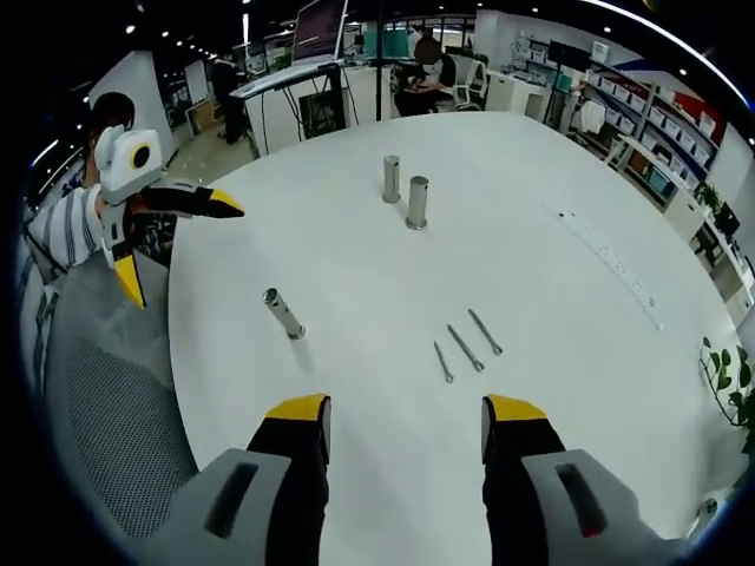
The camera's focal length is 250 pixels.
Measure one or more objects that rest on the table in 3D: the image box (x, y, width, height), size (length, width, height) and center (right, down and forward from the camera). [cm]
1. silver metal cylinder pin: [263, 288, 43, 52]; [1.6, 1.2, 6.3]; [-7.6, 2.8, 19.9] cm

